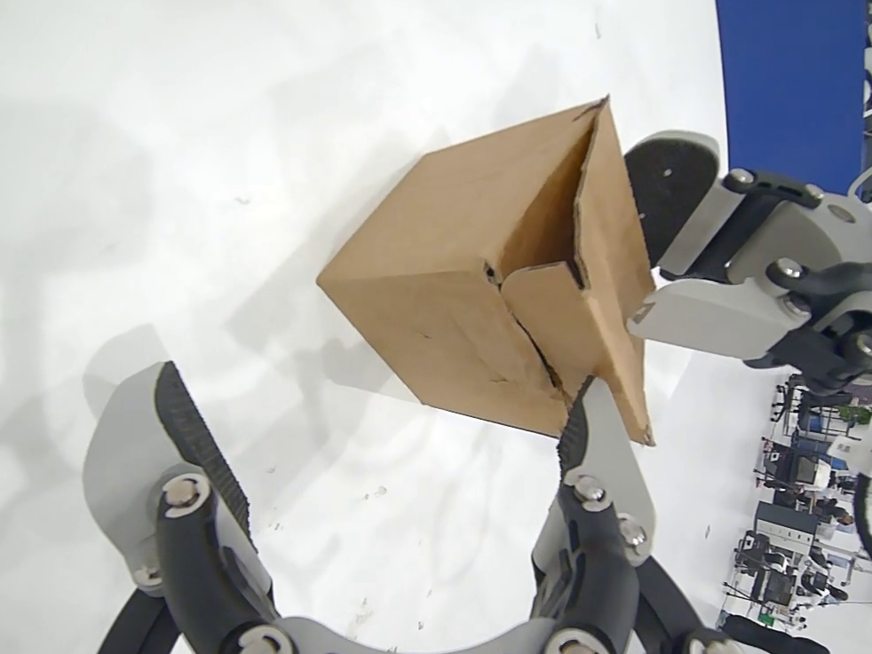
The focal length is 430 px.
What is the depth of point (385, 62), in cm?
16.5
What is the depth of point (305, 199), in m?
0.151
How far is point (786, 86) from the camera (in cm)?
42.2
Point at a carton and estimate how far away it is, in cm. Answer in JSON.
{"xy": [451, 293], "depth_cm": 11.9}
